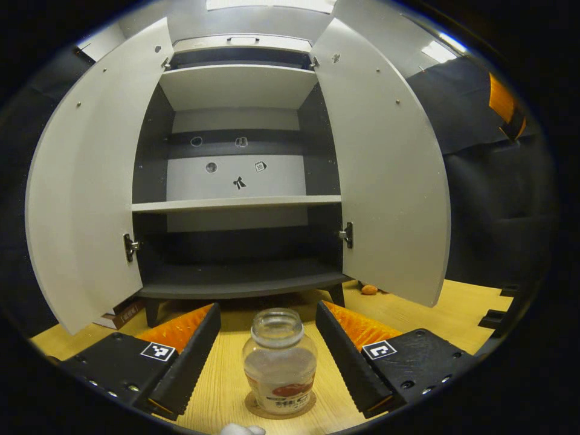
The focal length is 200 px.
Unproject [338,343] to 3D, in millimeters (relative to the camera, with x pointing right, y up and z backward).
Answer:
(32, -86, -93)

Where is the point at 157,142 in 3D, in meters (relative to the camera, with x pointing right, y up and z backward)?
(-0.365, 0.245, -0.416)

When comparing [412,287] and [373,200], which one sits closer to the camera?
[412,287]

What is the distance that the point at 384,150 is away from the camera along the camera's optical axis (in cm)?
27.5

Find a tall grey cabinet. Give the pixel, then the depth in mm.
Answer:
(238, 181), 616 mm

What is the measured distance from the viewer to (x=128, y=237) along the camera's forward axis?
0.872 ft

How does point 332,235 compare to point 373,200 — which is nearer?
point 373,200

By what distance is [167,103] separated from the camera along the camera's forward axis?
1.397 ft

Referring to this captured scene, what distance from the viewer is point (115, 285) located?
19.8cm

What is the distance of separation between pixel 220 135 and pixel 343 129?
1.376ft

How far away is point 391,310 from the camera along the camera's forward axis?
40.0cm

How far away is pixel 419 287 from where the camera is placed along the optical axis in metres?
0.214

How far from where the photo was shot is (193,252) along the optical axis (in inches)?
22.07

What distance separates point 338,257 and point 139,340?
0.435 meters

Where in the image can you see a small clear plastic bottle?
(280, 362)

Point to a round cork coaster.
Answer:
[252, 405]

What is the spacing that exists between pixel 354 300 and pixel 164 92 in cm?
90.5

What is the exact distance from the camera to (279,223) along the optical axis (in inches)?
25.31

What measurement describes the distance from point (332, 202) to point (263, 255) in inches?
13.09

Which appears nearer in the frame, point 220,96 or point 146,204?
point 146,204
